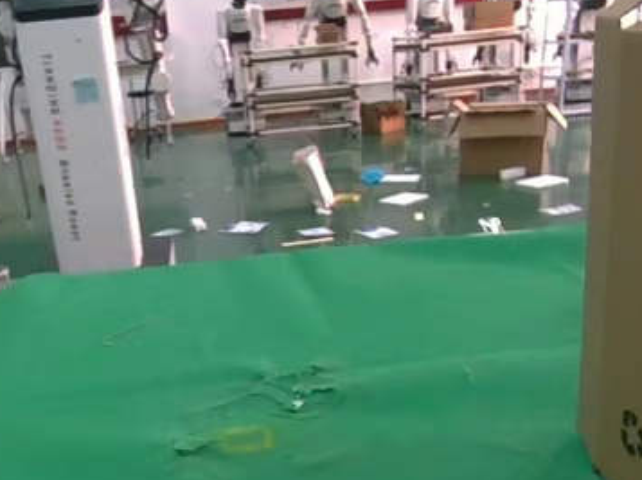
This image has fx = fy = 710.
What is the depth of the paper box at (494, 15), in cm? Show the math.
Actual size ≈ 36.1 cm
Edge pixels: (464, 15), (513, 15)
Apparent size = 513 - 464 = 49 px
Distance = focal length * actual size / apparent size = 710 * 36.1 / 49 = 523.1 cm
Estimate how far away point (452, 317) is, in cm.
63.2
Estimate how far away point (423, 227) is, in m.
3.69
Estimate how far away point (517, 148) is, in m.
4.62
